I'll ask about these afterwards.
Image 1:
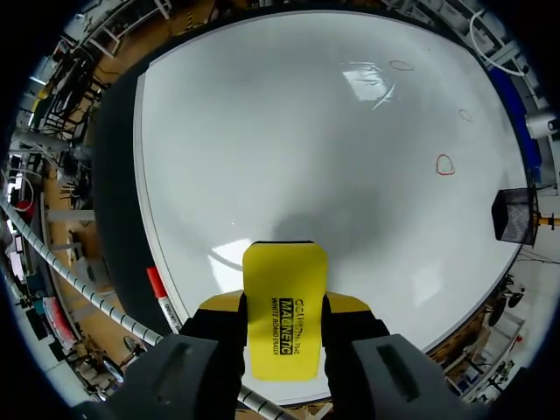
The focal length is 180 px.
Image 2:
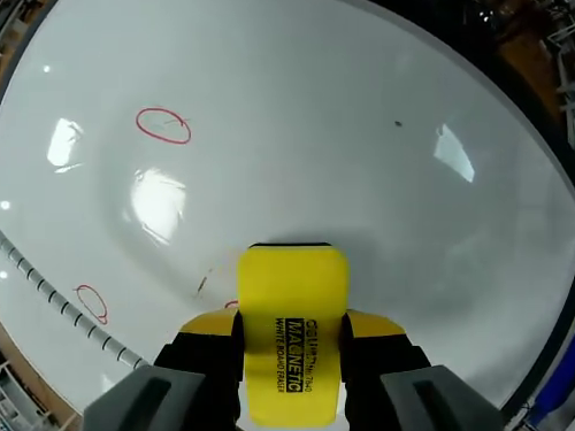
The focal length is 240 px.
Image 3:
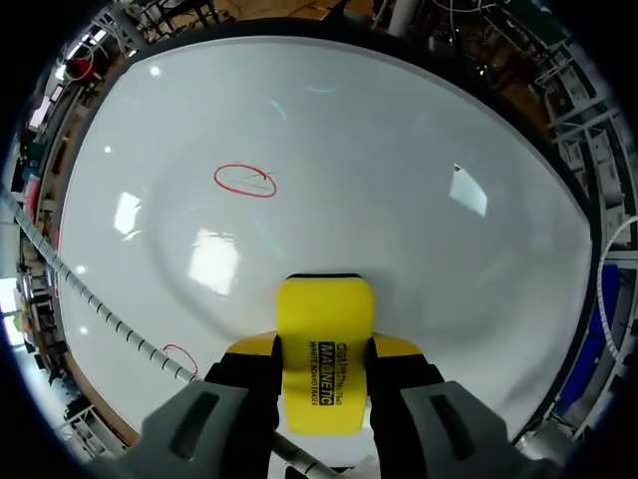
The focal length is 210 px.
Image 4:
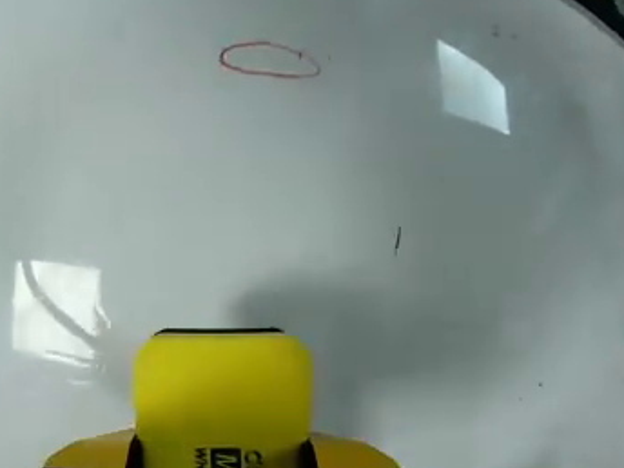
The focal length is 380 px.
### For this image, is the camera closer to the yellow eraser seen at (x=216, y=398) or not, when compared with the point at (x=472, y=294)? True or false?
true

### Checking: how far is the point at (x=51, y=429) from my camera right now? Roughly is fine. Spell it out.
fourteen centimetres

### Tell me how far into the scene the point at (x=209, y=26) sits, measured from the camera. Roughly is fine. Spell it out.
seventeen centimetres

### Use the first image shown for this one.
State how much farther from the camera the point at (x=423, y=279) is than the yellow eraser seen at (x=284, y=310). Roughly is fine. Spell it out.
seven centimetres

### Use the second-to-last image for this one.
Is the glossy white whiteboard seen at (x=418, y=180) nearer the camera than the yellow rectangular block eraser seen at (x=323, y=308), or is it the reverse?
the yellow rectangular block eraser

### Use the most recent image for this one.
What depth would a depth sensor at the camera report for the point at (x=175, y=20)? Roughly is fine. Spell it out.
seventeen centimetres

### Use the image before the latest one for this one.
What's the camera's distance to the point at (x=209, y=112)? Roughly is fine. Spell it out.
thirteen centimetres

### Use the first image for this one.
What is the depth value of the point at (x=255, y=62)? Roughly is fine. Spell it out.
sixteen centimetres

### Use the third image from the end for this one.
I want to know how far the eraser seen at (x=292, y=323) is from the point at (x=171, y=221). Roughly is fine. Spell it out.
ten centimetres

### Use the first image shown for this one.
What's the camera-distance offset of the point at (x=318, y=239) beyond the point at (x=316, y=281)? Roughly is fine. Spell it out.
seven centimetres

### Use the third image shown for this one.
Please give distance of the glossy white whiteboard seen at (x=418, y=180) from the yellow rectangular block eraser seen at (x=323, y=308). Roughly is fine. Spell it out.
ten centimetres

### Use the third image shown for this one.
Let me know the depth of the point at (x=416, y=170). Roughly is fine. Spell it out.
thirteen centimetres

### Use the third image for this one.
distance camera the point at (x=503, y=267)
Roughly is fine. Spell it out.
twelve centimetres

